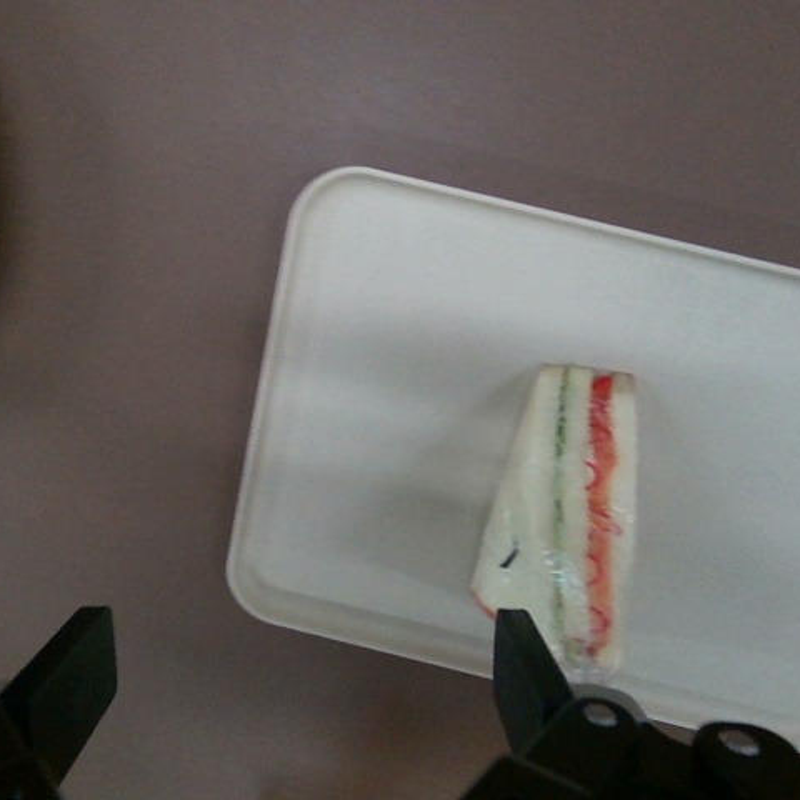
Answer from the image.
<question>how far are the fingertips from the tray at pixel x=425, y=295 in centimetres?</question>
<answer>20.7</answer>
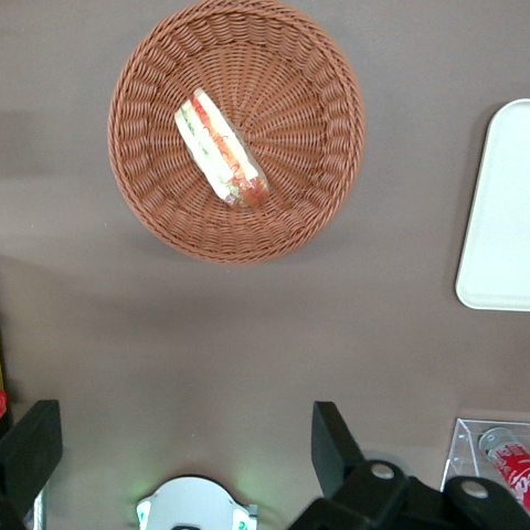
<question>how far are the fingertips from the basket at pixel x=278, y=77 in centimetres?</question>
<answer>44.7</answer>
